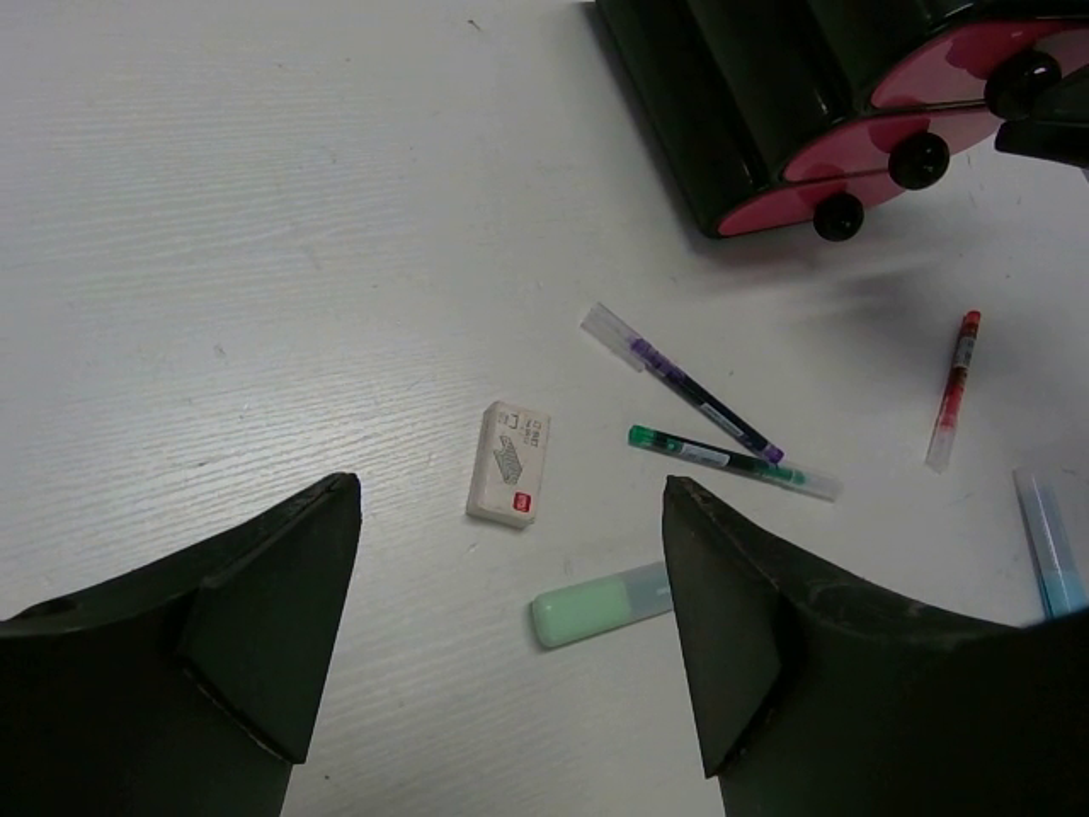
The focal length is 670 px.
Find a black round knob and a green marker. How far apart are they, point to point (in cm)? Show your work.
Black round knob: pixel (841, 213), depth ≈ 41.6 cm
Green marker: pixel (572, 613), depth ≈ 30.7 cm
Difference in the image plane ≈ 27.9 cm
Depth difference = 41.6 − 30.7 = 10.9 cm
Straight-line distance = √(difference in the image plane² + depth difference²) = √(27.9² + 10.9²) = 30.0 cm
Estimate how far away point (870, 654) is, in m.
0.06
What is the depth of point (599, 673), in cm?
31.9
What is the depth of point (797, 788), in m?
0.08
